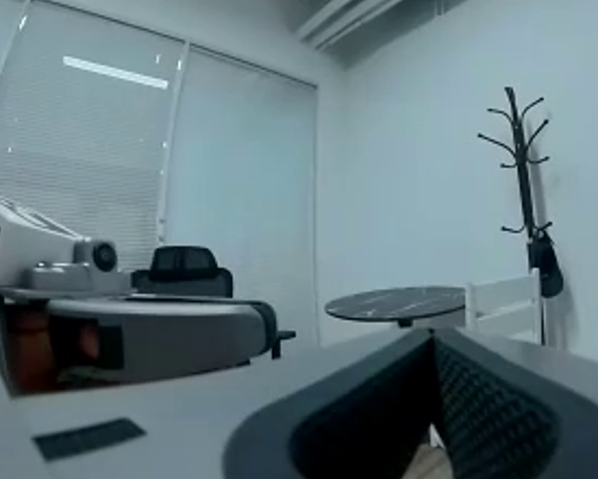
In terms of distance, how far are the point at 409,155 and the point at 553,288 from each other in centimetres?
126.7

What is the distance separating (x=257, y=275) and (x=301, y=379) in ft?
7.931

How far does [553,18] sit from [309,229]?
7.301 ft

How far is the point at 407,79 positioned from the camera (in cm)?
202.9

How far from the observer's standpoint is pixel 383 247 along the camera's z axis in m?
2.326

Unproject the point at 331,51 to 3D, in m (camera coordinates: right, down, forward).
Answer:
(0.186, -1.623, 2.615)

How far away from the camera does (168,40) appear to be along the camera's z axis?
2.089 meters

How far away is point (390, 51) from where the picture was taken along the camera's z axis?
7.141ft

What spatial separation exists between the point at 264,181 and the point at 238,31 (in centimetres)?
114.8

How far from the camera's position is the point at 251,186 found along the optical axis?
2.432 metres

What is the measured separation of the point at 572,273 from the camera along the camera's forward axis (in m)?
1.187

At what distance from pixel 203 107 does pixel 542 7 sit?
2230 mm

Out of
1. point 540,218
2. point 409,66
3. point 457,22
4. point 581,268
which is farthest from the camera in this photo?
point 409,66

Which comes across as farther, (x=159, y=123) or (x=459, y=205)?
(x=159, y=123)

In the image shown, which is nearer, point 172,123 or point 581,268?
point 581,268

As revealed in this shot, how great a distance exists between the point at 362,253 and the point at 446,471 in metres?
1.596

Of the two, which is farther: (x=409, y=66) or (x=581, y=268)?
(x=409, y=66)

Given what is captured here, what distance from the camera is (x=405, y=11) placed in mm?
2025

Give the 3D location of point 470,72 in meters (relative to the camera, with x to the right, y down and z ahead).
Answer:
(0.953, -0.980, 1.566)

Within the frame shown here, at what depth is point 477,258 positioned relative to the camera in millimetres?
1644

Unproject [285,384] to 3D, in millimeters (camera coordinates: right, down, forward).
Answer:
(-5, 37, 87)

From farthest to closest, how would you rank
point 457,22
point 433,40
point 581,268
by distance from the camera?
point 433,40
point 457,22
point 581,268

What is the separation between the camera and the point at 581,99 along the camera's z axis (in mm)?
1020
